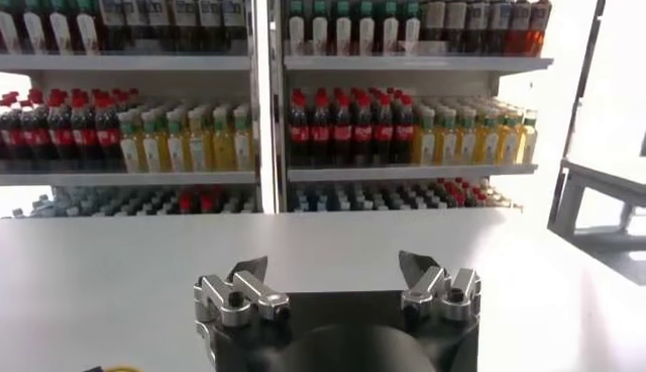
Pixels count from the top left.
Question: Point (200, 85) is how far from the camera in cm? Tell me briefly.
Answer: Roughly 134.3 centimetres from the viewpoint.

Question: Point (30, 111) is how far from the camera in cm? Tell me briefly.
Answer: Roughly 103.0 centimetres from the viewpoint.

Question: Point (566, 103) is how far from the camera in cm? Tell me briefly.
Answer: Roughly 118.4 centimetres from the viewpoint.

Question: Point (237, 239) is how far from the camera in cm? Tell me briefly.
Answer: Roughly 51.4 centimetres from the viewpoint.

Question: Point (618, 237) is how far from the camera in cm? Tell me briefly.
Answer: Roughly 209.6 centimetres from the viewpoint.

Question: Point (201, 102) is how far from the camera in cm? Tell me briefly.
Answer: Roughly 126.9 centimetres from the viewpoint.

